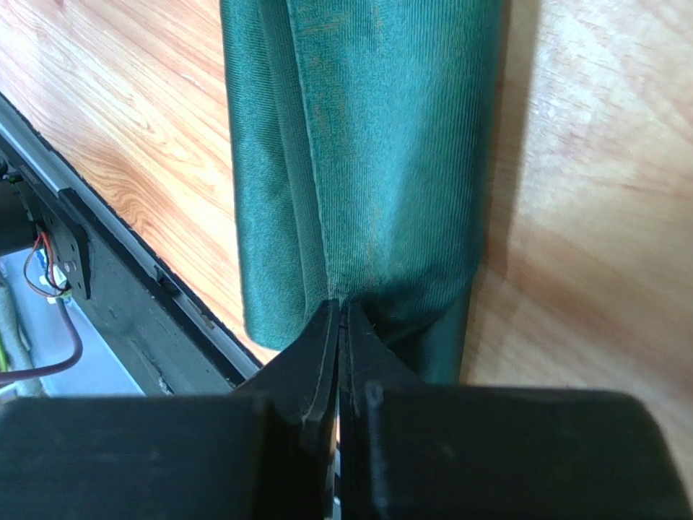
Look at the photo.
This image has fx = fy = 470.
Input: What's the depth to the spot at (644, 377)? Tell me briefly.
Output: 10.8cm.
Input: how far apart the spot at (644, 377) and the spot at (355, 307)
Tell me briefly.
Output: Somewhere around 7.3cm.
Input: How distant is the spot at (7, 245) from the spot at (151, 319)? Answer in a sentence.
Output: I'd say 17.1cm.
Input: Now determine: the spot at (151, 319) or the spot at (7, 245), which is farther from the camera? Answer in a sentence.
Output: The spot at (7, 245) is farther.
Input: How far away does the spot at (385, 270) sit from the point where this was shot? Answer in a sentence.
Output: The camera is 13.5cm from the spot at (385, 270).
